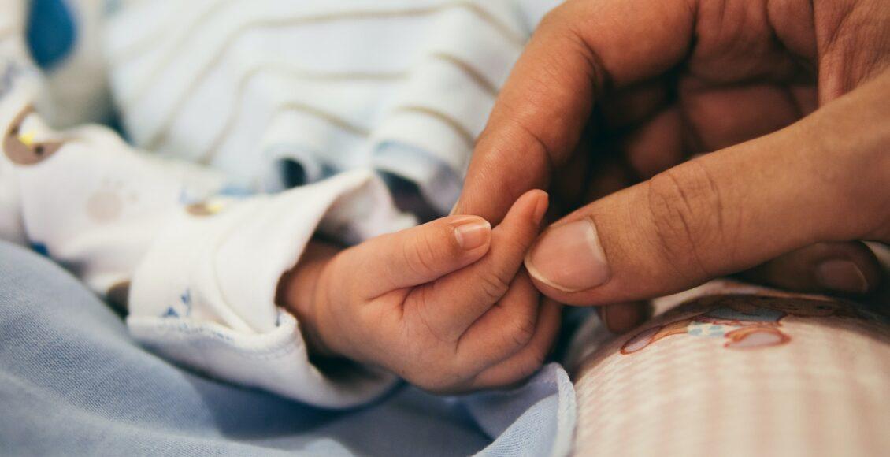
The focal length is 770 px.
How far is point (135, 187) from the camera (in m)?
0.178
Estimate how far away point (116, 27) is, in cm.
21.4
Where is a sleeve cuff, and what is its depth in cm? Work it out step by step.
Location: (239, 286)
Edges: (154, 350), (389, 200)
Size in pixels = sqrt((389 - 154)^2 + (350 - 200)^2) = 279 px
Real size: about 5.5 cm
Distance = focal length * real size / size in pixels = 770 * 5.5 / 279 = 15.2 cm
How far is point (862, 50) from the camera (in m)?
0.123
